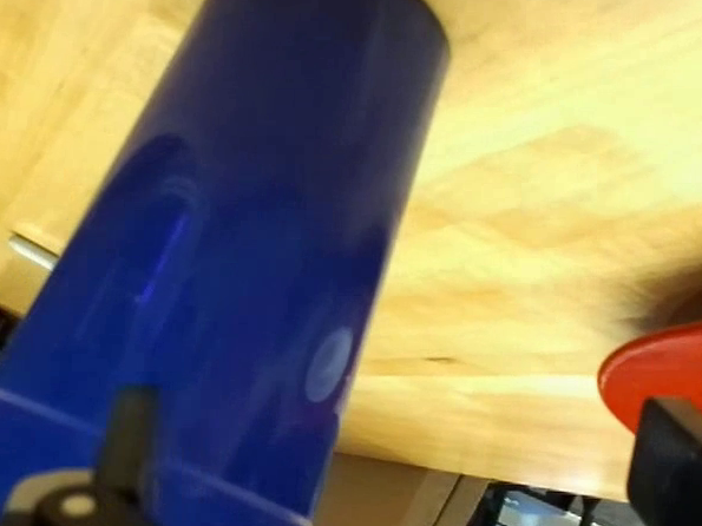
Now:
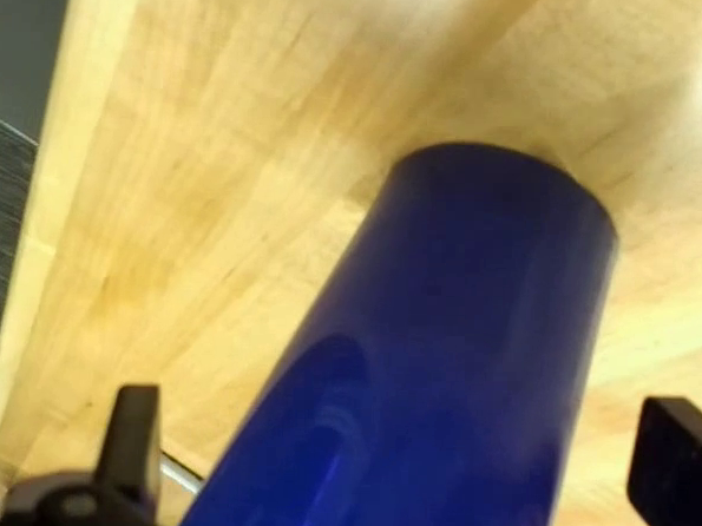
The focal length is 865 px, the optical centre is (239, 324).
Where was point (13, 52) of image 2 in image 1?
out of view
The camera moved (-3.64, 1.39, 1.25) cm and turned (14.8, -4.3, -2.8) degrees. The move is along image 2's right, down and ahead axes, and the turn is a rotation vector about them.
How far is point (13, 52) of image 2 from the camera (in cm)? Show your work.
In image 1: out of view, so can't triangulate
Depth by eye ≈ 214.0 cm
